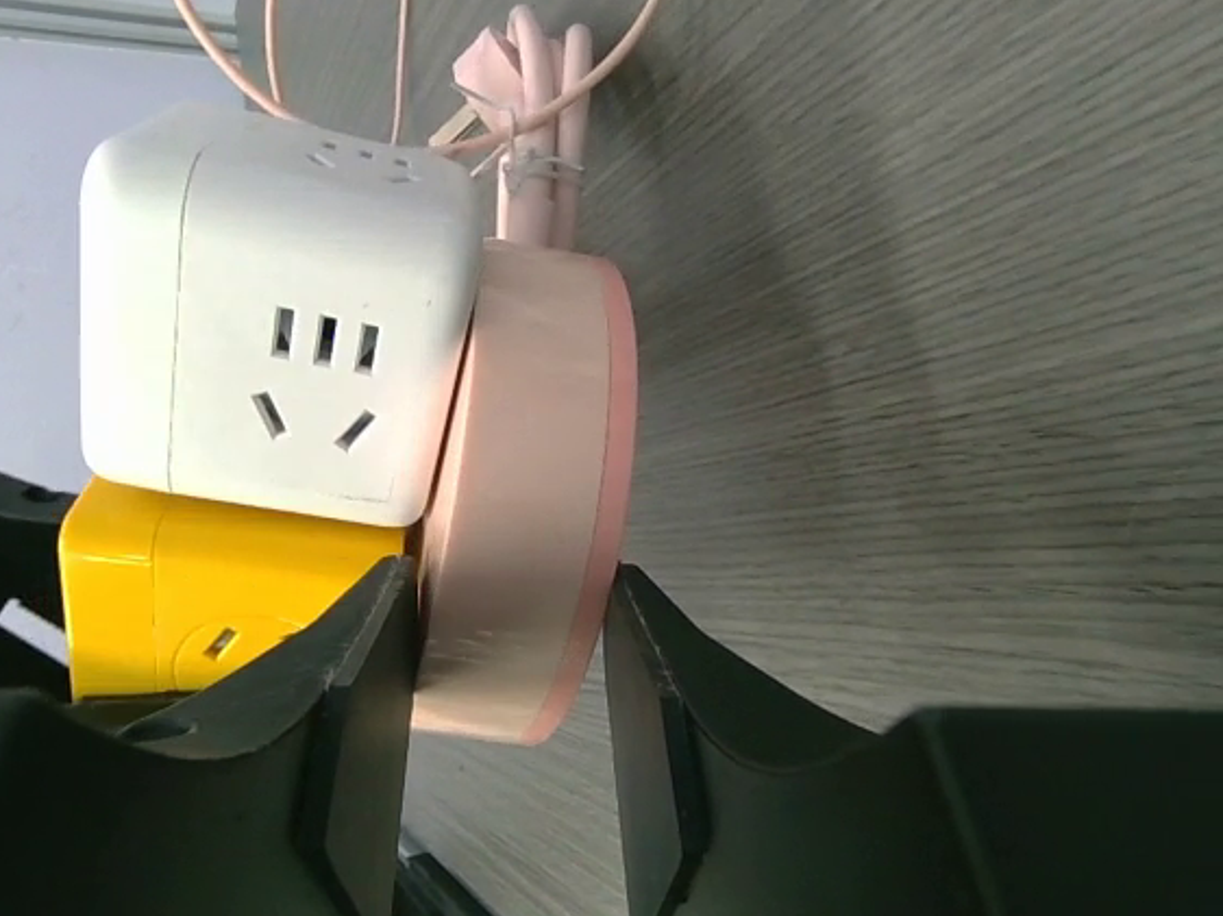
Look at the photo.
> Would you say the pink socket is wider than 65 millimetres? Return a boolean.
false
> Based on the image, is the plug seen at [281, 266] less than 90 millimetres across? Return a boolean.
true
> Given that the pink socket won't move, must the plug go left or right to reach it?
right
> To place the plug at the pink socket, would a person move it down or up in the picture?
down
